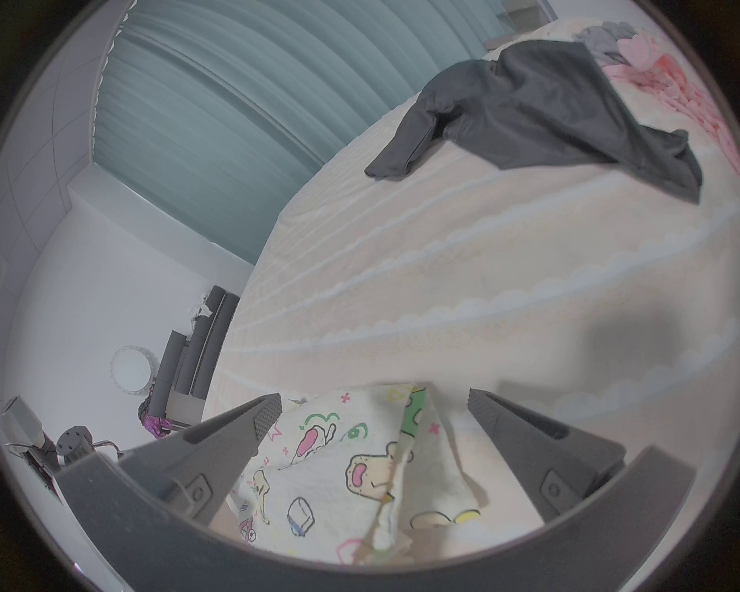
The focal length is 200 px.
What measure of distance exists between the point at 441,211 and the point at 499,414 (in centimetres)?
21.4

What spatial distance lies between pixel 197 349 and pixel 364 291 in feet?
7.49

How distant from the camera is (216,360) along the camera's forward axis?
5.600 ft

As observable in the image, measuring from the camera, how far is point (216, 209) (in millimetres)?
1624

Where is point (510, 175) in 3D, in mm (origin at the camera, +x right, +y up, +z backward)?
(151, 130, -166)

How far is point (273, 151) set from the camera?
3.944 ft

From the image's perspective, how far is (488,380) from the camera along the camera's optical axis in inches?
4.51

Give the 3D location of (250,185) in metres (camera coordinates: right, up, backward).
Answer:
(-1.048, 0.973, -1.453)

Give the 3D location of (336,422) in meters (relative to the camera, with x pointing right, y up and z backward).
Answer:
(-0.024, -0.091, -0.127)

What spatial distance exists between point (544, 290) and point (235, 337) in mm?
800

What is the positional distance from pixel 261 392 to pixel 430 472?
1.066 ft

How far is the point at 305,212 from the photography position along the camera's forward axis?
26.56 inches

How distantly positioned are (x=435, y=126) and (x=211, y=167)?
1.93 metres

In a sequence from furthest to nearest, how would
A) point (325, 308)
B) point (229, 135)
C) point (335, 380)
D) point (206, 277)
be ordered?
point (206, 277)
point (229, 135)
point (325, 308)
point (335, 380)

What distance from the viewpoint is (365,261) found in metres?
0.28

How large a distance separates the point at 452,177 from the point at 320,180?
2.652 feet

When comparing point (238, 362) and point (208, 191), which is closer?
point (238, 362)

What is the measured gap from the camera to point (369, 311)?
223 millimetres

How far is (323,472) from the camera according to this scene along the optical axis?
0.331ft

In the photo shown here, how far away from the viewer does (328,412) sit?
0.14 metres

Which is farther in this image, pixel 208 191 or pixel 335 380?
pixel 208 191

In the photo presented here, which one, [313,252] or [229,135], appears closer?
[313,252]

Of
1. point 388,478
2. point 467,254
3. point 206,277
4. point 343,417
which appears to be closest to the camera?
point 388,478
